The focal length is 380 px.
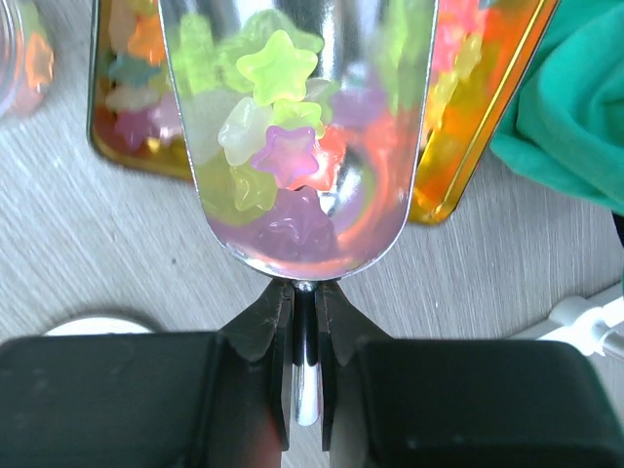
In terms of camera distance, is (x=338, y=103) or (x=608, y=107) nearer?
(x=338, y=103)

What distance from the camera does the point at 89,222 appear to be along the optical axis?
8.20 inches

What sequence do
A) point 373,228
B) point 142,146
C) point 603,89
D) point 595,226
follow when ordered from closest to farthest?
point 373,228
point 142,146
point 603,89
point 595,226

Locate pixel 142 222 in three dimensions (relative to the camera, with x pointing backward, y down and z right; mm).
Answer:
(-219, -6, -98)

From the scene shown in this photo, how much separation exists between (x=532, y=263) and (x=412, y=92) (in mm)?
333

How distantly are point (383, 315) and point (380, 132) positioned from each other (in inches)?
9.53

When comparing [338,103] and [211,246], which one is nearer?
[338,103]

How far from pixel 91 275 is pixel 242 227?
16.2 cm

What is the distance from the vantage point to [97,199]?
0.677 ft

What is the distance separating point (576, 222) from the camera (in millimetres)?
360

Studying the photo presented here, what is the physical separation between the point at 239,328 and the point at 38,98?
0.175 meters

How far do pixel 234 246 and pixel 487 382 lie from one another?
82 mm

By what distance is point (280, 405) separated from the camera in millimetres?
66

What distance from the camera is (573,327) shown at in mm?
367

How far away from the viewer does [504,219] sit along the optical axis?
0.324 m

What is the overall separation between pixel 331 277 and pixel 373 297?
7.85 inches

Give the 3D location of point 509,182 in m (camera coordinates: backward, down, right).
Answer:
(-0.312, -0.042, 0.161)

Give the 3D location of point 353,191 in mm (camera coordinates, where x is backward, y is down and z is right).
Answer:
(-93, -10, 10)

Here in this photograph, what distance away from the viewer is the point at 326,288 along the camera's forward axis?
4.40 inches

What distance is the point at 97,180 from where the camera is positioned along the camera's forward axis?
0.204 m

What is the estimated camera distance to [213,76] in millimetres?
81

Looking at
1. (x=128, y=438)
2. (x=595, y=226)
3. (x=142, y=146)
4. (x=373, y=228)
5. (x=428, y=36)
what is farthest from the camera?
(x=595, y=226)

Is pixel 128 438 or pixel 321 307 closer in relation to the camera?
pixel 128 438
